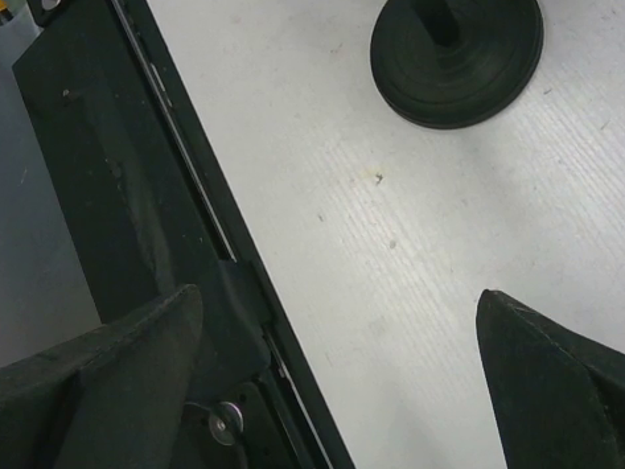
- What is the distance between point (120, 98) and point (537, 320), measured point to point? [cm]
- 44.7 cm.
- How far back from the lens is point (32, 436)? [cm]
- 7.3 cm.
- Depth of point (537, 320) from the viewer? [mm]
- 112 mm.
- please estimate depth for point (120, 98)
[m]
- 0.474 m.
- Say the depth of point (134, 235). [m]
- 0.447 m.
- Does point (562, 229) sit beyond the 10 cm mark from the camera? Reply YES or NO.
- YES.
